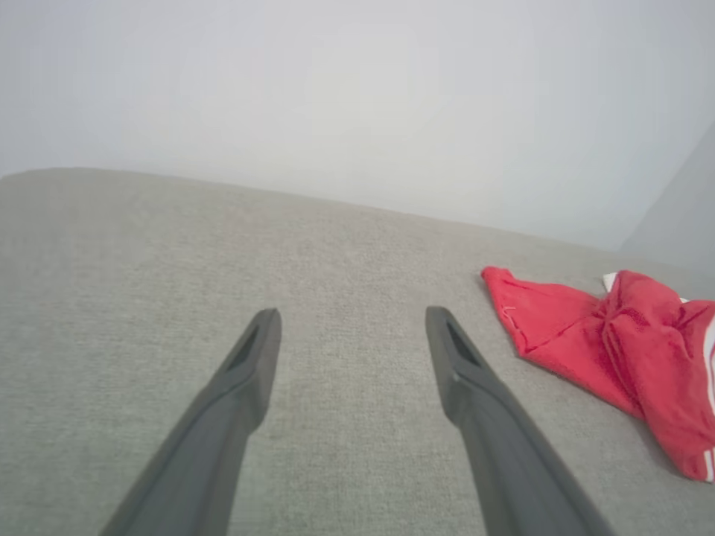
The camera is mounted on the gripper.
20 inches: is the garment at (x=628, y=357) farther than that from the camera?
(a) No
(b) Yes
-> a
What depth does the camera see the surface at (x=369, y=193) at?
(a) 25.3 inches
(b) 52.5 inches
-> a
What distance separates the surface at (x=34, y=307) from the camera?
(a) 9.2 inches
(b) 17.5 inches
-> a
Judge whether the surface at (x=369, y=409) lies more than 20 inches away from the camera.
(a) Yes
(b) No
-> b
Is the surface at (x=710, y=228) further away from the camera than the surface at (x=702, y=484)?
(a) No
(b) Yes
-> b
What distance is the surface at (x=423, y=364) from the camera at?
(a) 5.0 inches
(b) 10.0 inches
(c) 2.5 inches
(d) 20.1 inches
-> b
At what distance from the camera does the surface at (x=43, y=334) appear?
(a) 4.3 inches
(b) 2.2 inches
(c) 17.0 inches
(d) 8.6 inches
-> d
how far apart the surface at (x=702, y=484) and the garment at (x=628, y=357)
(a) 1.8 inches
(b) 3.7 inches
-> b
